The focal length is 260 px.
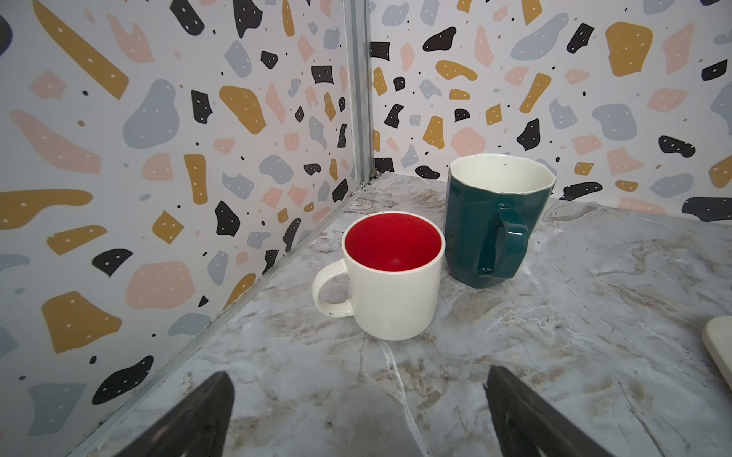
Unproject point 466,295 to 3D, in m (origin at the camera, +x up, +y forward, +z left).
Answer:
(-0.055, 0.263, -0.107)

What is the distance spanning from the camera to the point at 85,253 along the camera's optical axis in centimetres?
20.8

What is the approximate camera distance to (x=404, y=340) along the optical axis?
22.9 centimetres

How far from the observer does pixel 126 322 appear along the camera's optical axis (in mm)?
240

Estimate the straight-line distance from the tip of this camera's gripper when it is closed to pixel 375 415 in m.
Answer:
0.114

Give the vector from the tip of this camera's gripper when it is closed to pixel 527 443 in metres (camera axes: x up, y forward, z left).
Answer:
(-0.006, -0.020, -0.049)

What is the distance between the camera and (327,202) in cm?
48.2

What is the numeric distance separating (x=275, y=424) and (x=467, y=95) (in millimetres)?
469

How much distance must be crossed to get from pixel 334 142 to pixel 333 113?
0.146 ft

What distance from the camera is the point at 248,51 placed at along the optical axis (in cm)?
29.4

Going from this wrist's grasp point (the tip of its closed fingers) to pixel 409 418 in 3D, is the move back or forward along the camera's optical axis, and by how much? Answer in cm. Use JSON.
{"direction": "forward", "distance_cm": 8.7}

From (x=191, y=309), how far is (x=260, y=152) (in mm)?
195

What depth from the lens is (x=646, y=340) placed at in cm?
21.5

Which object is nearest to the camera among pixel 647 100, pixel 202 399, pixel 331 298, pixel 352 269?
pixel 202 399

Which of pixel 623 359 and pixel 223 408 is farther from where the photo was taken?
pixel 623 359

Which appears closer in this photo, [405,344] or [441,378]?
[441,378]

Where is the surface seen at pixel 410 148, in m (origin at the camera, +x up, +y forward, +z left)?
(0.162, 0.496, -0.093)

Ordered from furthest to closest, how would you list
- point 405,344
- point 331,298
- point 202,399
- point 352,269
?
point 331,298 → point 405,344 → point 352,269 → point 202,399

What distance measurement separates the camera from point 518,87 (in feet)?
1.239

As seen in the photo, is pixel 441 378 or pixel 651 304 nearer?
pixel 441 378

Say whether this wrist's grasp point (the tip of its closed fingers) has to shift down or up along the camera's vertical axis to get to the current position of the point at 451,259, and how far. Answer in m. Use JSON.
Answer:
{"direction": "up", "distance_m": 0.030}

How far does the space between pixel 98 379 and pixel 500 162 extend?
41.7cm

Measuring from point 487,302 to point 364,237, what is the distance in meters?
0.137

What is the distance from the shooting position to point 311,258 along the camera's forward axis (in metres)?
0.326

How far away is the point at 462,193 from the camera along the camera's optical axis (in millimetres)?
216

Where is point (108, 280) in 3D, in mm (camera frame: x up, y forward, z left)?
(-35, 224, 221)

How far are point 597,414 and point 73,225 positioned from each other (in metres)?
0.408
